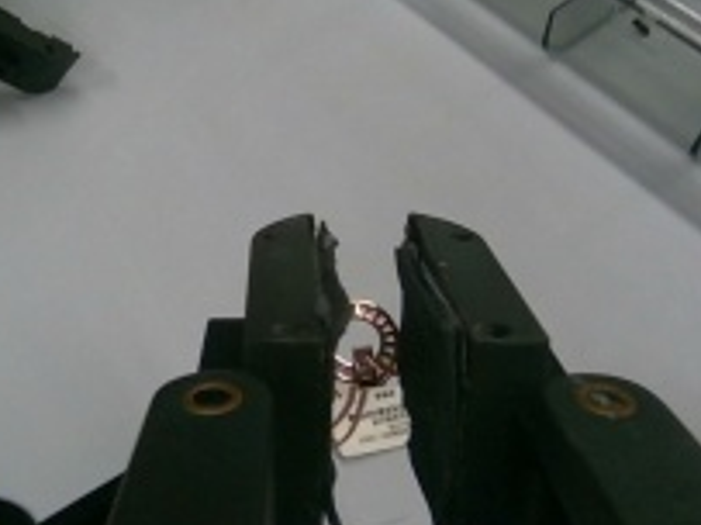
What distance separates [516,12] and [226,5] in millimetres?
107

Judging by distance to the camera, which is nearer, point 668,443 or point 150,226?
point 668,443

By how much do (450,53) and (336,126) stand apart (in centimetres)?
5.1

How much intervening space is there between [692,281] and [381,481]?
106 millimetres

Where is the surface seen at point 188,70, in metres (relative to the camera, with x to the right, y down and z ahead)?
(-0.059, -0.069, 0.265)

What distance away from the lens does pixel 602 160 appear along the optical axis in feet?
0.790

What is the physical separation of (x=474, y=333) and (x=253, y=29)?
0.224 m

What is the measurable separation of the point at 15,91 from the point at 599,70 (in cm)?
20.5

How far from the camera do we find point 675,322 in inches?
8.43

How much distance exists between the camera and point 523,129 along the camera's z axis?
0.248m

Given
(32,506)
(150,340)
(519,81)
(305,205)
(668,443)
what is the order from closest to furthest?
(668,443) < (32,506) < (150,340) < (305,205) < (519,81)

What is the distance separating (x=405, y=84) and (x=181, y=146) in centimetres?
8.0

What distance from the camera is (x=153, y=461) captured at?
62 mm

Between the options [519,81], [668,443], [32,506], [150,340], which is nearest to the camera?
[668,443]

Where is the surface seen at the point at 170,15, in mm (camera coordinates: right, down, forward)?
(-69, -94, 279)

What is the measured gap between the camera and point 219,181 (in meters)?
0.242

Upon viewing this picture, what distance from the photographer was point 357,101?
255 millimetres

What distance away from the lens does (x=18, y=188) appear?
0.791 feet

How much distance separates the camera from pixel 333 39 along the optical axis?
0.270 m

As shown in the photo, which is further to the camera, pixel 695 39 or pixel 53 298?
pixel 695 39

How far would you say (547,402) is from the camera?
2.88 inches

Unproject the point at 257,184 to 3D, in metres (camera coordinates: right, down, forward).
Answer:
(-0.030, -0.025, 0.240)

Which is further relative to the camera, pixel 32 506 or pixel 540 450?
pixel 32 506
